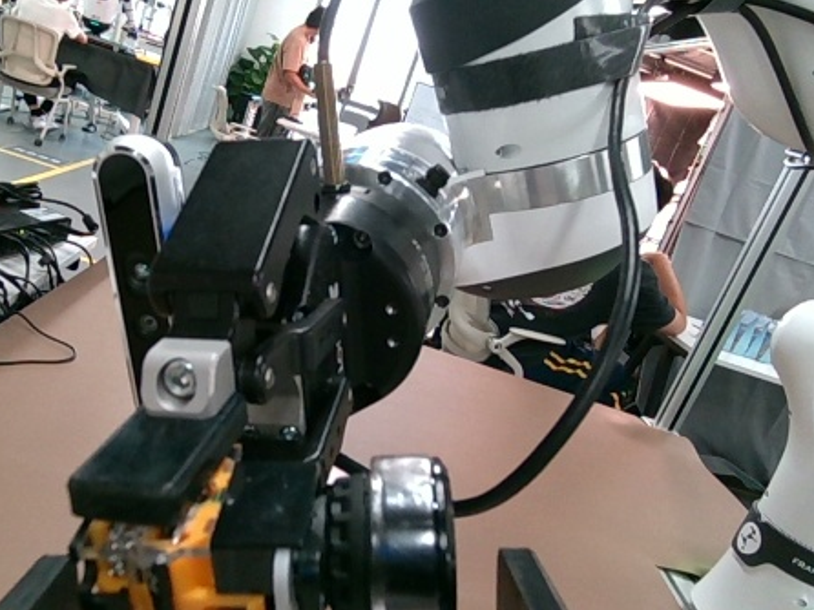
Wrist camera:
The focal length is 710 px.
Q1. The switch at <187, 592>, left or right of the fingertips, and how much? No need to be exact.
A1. 1 in left, roughly.

